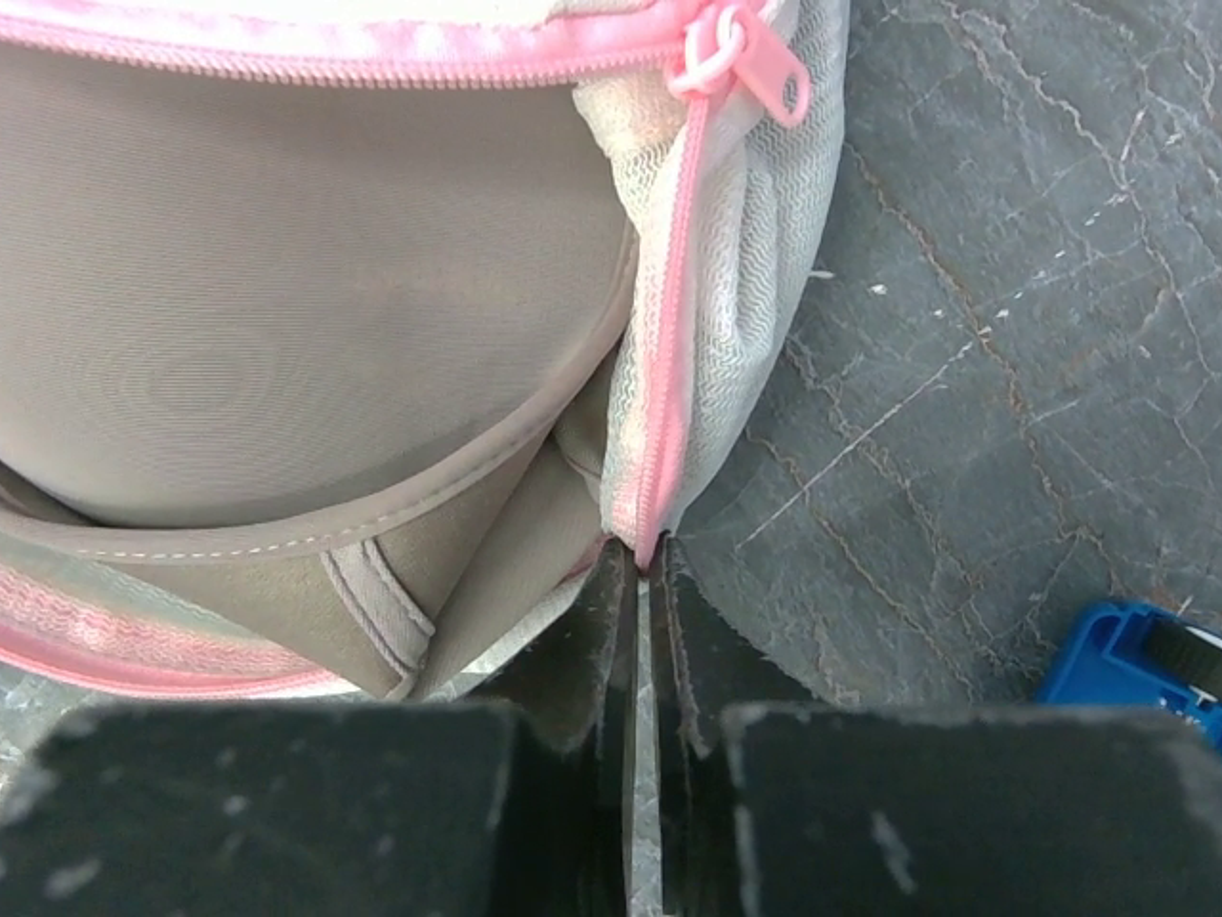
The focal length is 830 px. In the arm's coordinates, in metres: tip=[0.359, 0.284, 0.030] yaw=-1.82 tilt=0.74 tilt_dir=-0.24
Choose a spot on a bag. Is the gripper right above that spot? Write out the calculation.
Bag: at (329, 272)
Spot straight below the gripper: (647, 527)
Error right in the picture ≈ -0.056 m
Error up in the picture ≈ 0.051 m
Picture right, in the arm's axes = (cos(yaw), sin(yaw)) = (cos(-1.82), sin(-1.82)) = (-0.247, -0.969)
Picture up, in the arm's axes = (-sin(yaw), cos(yaw)) = (0.969, -0.247)
Move = error right × picture right + error up × picture up = -0.056 × (-0.247, -0.969) + 0.051 × (0.969, -0.247) = (0.063, 0.042) m
Target = tip + move = (0.359, 0.284) + (0.063, 0.042) = (0.422, 0.326) m
Distance to move = √(0.063² + 0.042²) = 0.076 m
Lined up (within 0.02 m)? 0.076 ≥ 0.02, so no
